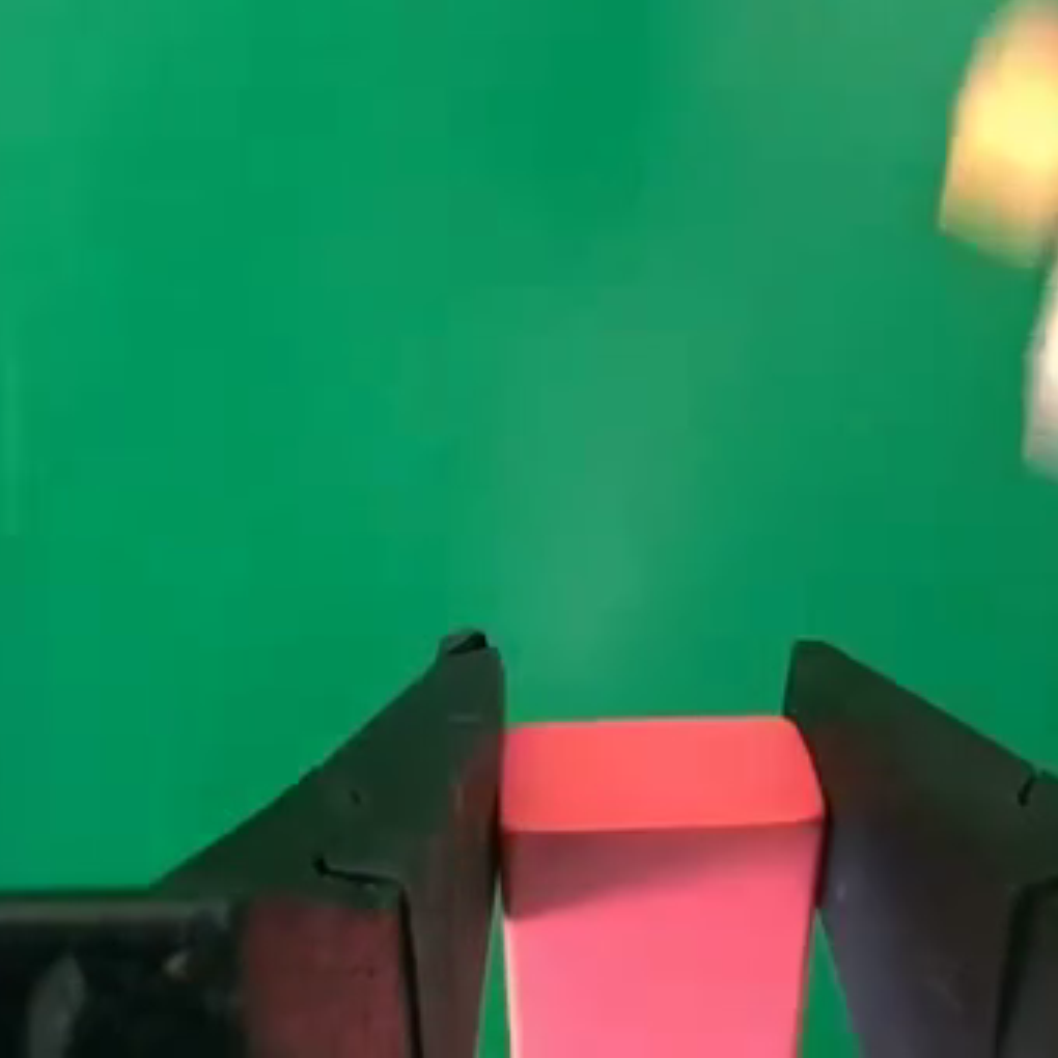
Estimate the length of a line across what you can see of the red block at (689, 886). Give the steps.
Physical span ≈ 2.8 cm
Edges: (505, 886), (813, 886)
Span in pixels = 813 - 505 = 308 px
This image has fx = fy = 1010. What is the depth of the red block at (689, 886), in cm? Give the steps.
Distance = focal length * physical span / span in pixels = 1010 * 2.8 / 308 = 9.2 cm
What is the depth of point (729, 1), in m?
0.302
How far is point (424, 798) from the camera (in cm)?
7.0
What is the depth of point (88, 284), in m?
0.258
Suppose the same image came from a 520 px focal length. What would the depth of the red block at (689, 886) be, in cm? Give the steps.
Distance = focal length * physical span / span in pixels = 520 * 2.8 / 308 = 4.7 cm
